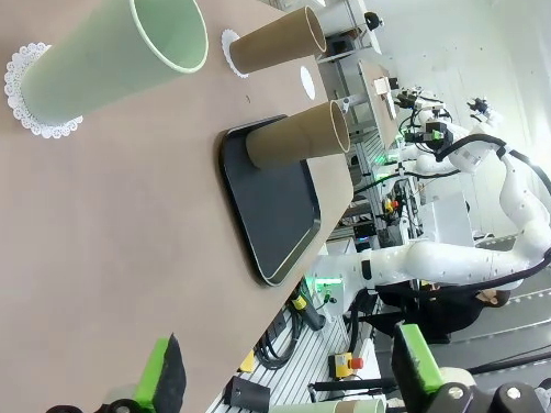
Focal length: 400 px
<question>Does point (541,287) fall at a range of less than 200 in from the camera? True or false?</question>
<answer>true</answer>
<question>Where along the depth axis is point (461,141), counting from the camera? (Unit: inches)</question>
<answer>43.9 in.</answer>
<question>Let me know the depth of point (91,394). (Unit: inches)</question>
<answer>12.0 in or so.</answer>
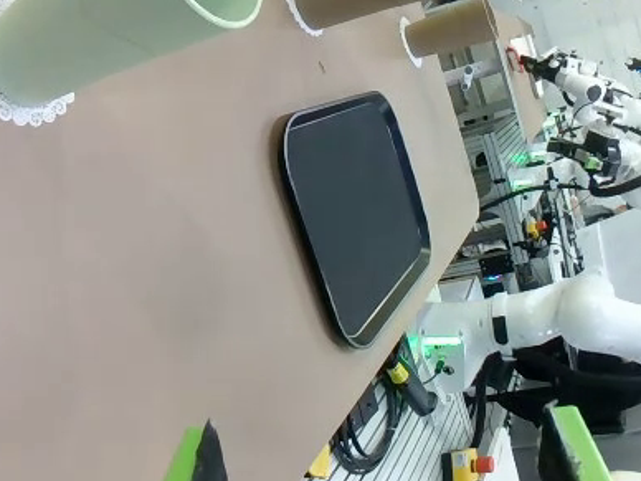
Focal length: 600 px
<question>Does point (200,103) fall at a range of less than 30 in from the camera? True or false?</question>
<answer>true</answer>
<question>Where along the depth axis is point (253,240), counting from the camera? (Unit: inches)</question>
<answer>20.6 in.</answer>
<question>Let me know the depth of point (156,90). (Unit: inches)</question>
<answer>17.5 in or so.</answer>
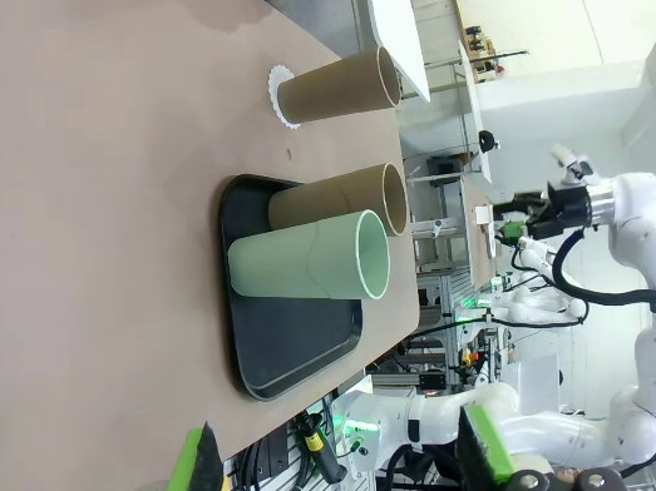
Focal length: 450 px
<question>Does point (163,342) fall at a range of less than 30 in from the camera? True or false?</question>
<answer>true</answer>
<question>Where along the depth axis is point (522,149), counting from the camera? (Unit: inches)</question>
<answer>201.3 in.</answer>
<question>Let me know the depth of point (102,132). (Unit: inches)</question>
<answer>13.7 in or so.</answer>
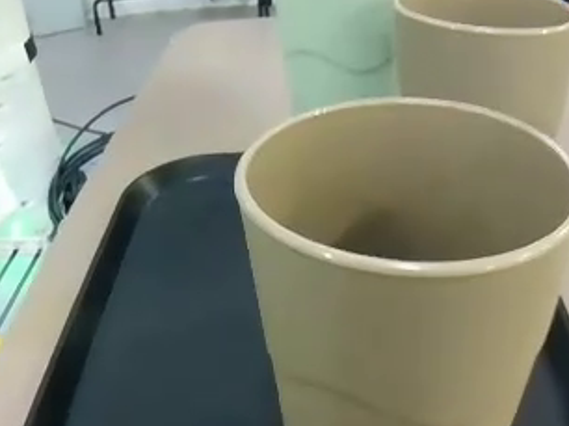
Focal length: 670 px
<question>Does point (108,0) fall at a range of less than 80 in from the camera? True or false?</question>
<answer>false</answer>
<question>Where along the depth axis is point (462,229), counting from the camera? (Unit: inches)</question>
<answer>8.2 in.</answer>
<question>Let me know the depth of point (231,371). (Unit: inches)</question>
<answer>12.8 in or so.</answer>
